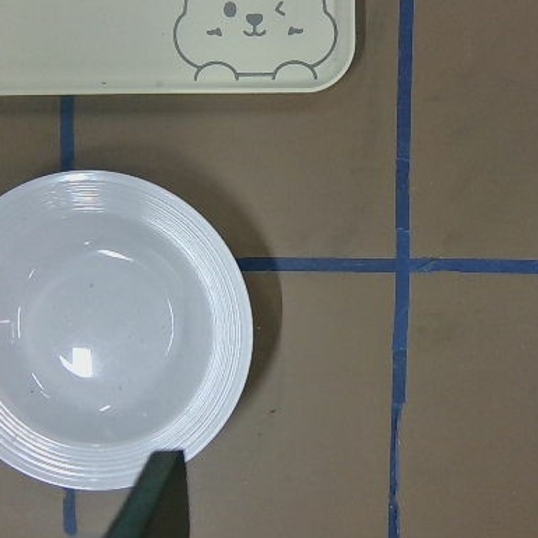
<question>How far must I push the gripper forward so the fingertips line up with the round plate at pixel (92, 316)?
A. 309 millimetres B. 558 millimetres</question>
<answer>A.</answer>
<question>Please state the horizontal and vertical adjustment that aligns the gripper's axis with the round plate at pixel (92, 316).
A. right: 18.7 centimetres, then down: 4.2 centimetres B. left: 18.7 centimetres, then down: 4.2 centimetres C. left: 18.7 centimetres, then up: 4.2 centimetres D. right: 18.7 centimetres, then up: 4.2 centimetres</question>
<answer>B.</answer>
